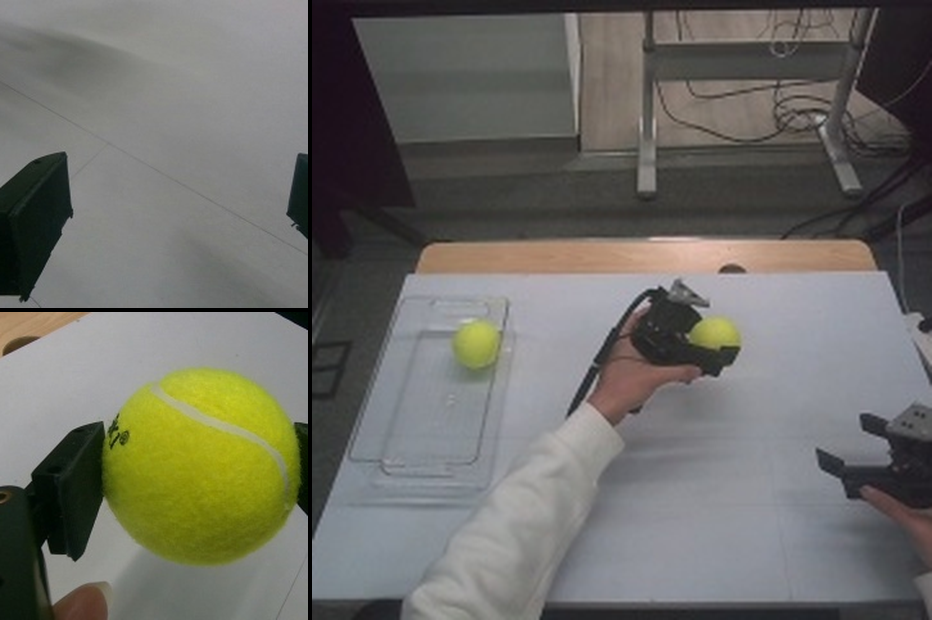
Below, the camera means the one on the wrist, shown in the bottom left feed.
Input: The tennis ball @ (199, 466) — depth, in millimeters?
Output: I'd estimate 79 millimeters.
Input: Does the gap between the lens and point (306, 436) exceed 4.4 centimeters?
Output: Yes
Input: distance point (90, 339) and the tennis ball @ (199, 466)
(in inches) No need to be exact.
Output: Just about 10 inches.
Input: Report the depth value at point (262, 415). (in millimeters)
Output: It's 84 millimeters away.
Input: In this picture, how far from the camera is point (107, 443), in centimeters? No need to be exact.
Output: The depth is 10 centimeters.
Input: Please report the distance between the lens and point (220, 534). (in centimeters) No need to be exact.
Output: 8 centimeters, roughly.
